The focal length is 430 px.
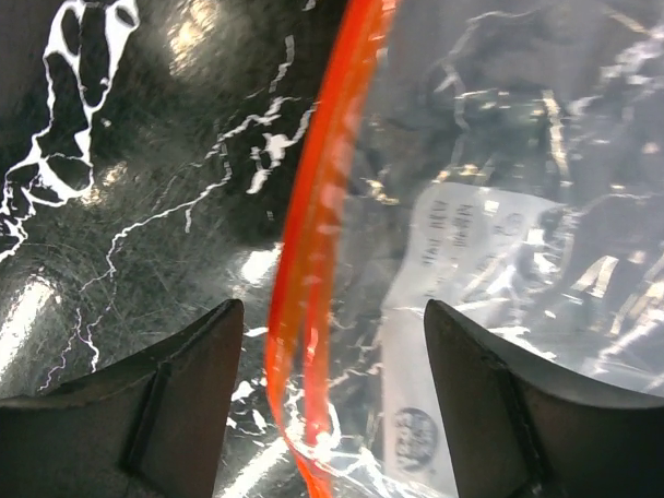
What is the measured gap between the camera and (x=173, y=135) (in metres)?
0.163

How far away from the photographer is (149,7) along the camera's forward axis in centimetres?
14.7

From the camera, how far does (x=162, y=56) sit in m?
0.153

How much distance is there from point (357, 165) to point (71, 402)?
0.129 m

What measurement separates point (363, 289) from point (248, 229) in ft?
0.185

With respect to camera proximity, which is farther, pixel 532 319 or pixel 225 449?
pixel 225 449

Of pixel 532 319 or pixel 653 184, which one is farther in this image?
pixel 532 319

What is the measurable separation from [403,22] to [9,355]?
225 millimetres

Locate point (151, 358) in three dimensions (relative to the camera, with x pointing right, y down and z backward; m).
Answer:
(-0.040, 0.024, -0.094)

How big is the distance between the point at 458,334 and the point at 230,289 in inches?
4.34

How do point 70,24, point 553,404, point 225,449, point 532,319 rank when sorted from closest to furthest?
point 553,404 < point 70,24 < point 532,319 < point 225,449

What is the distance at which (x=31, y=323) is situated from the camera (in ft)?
0.636

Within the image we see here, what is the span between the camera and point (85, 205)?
0.568 feet

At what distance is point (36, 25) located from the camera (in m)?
0.148

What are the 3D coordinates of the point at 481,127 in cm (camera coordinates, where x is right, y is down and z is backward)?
(5.8, -4.7, -16.4)

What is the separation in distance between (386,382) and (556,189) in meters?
0.115

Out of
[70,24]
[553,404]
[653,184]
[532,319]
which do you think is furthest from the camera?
[532,319]

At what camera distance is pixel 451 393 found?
116 millimetres

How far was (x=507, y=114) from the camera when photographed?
163 mm

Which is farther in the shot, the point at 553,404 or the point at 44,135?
the point at 44,135

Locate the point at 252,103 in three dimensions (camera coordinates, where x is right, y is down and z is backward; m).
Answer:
(-0.029, -0.054, -0.159)

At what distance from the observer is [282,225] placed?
0.178m

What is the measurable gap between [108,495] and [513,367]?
7.7cm
